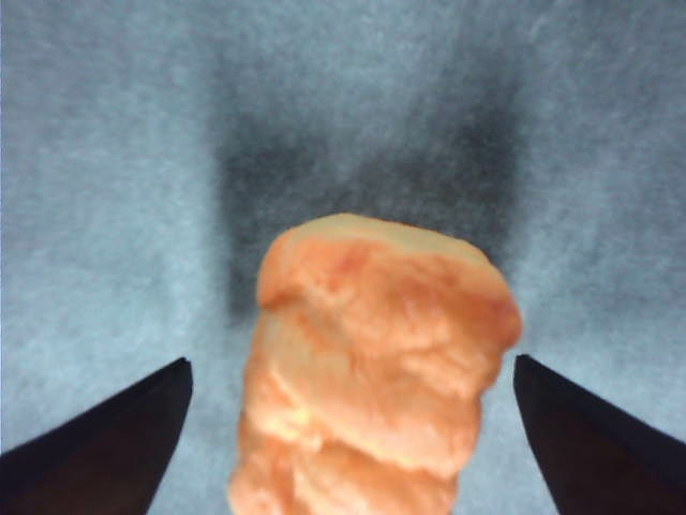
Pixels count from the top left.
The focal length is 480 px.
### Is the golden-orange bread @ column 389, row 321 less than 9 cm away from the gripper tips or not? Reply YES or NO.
YES

